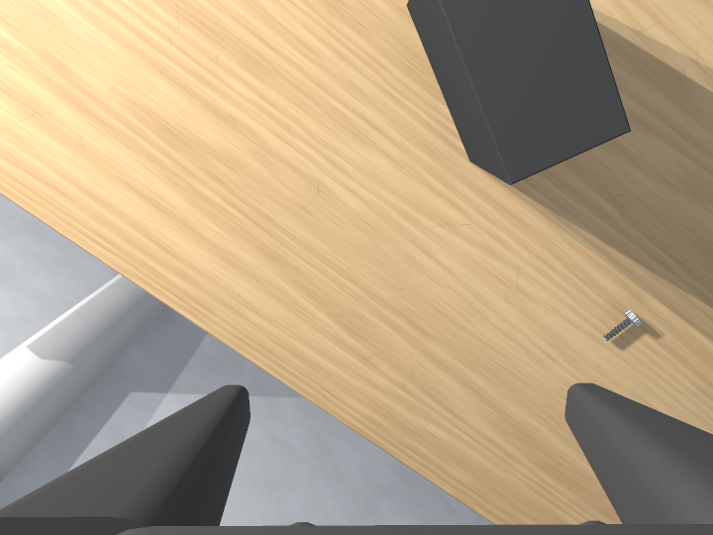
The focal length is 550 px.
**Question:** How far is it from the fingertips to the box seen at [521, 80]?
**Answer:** 0.160 m

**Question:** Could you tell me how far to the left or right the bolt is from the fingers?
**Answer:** right by 0.159 m

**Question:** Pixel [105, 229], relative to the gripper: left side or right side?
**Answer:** left

